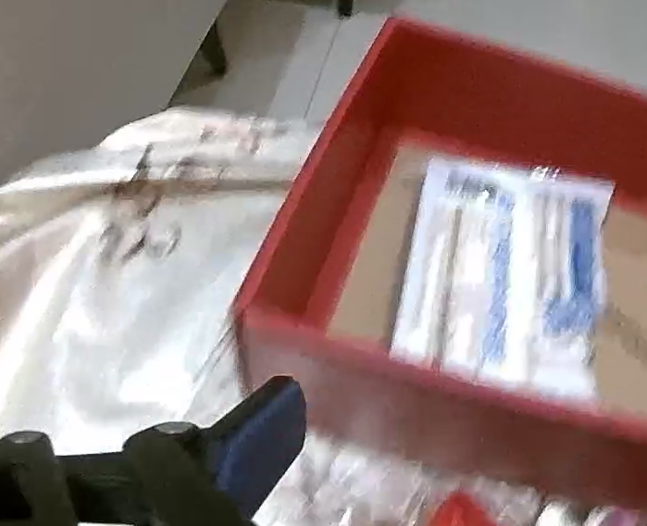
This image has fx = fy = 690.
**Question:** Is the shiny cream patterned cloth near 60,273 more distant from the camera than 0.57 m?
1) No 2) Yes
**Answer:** 1

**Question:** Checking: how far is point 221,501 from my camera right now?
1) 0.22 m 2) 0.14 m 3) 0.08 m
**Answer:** 3

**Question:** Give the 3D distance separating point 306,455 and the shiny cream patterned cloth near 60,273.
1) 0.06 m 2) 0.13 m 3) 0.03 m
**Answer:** 2

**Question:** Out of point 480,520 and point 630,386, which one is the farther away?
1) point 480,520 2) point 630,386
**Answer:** 2

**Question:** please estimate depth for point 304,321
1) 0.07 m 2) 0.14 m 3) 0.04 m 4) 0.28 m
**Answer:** 4

